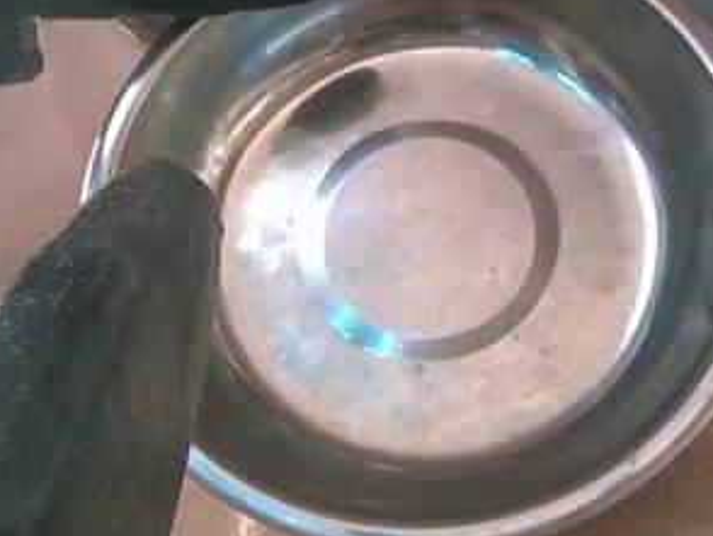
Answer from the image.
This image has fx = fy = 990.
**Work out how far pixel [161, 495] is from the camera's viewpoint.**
around 83 millimetres

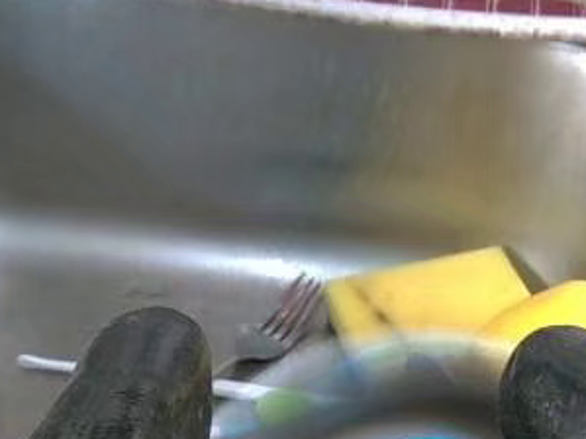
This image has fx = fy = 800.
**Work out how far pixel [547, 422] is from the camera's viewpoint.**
around 86 millimetres

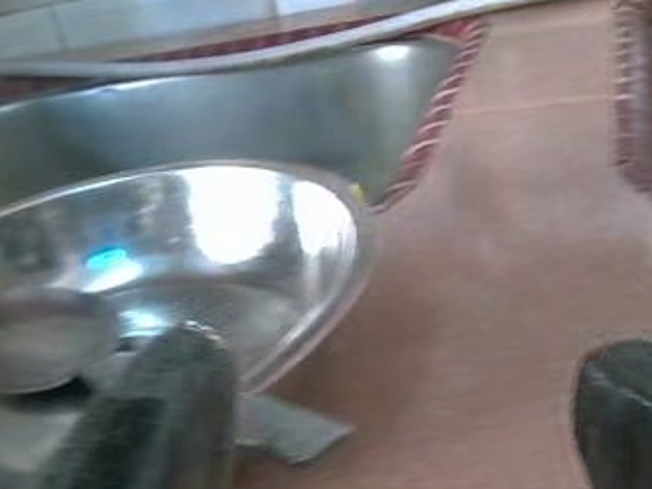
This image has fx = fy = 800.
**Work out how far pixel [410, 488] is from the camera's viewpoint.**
around 137 millimetres

